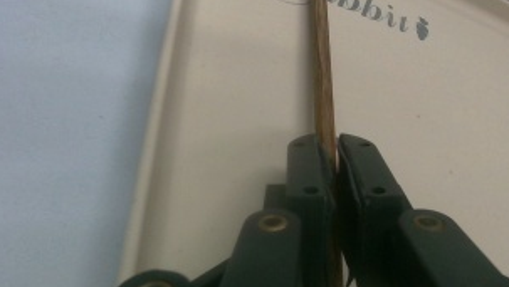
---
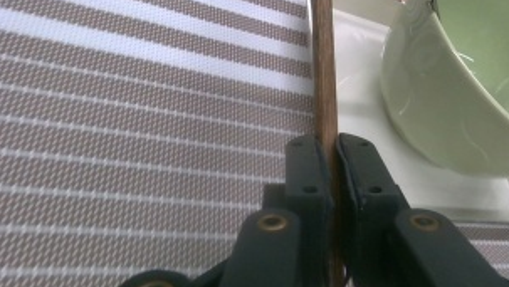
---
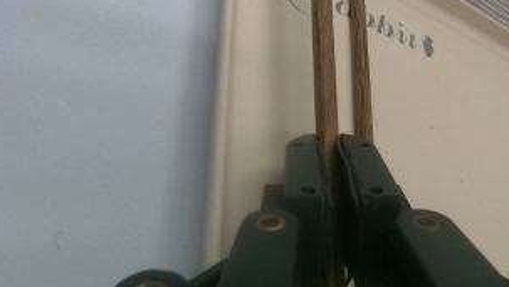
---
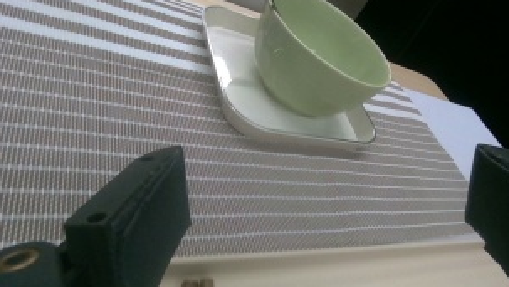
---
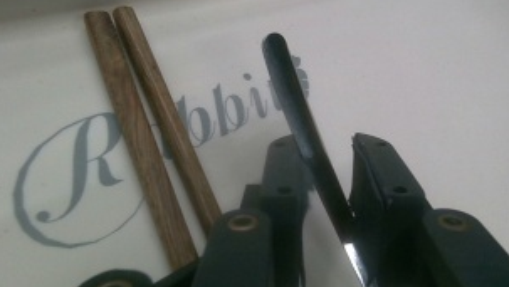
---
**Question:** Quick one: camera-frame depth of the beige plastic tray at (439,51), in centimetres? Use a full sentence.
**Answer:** The beige plastic tray at (439,51) lies at roughly 18.9 centimetres from the camera.

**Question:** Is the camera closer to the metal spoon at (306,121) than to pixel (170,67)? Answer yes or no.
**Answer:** Yes.

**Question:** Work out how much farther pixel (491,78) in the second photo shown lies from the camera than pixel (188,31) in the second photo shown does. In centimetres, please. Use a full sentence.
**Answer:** Relative to the camera, pixel (491,78) in the second photo shown is deeper than pixel (188,31) in the second photo shown by 3.0 centimetres.

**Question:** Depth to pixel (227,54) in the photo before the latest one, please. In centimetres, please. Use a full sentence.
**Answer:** The camera sees pixel (227,54) in the photo before the latest one at a depth of 31.9 centimetres.

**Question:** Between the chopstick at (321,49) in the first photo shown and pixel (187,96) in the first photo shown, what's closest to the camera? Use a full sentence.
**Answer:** Of the two, the chopstick at (321,49) in the first photo shown and pixel (187,96) in the first photo shown, the one nearest the camera is pixel (187,96) in the first photo shown.

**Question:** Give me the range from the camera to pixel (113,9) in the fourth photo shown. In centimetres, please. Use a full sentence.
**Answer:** Pixel (113,9) in the fourth photo shown is at a depth of 29.0 centimetres.

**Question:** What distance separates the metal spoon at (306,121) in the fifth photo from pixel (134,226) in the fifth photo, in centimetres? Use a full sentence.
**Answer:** The distance of the metal spoon at (306,121) in the fifth photo from pixel (134,226) in the fifth photo is about 5.3 centimetres.

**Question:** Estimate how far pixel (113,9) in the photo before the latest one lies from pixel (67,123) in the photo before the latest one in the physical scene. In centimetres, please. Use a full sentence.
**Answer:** Measured point to point, pixel (67,123) in the photo before the latest one and pixel (113,9) in the photo before the latest one are 12.4 centimetres apart.

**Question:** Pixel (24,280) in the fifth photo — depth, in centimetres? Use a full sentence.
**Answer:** The depth of pixel (24,280) in the fifth photo is 8.6 centimetres.

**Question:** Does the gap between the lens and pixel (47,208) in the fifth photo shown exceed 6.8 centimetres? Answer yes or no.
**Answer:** Yes.

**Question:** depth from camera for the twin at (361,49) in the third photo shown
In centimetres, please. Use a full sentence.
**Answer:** The distance from the camera to the twin at (361,49) in the third photo shown is 16.2 centimetres.

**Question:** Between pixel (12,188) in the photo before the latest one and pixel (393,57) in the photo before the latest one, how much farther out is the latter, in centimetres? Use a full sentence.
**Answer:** The front-to-back separation from pixel (12,188) in the photo before the latest one back to pixel (393,57) in the photo before the latest one is 130.4 centimetres.

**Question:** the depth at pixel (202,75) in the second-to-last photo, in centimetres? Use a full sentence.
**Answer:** The distance between the lens and pixel (202,75) in the second-to-last photo is 29.0 centimetres.

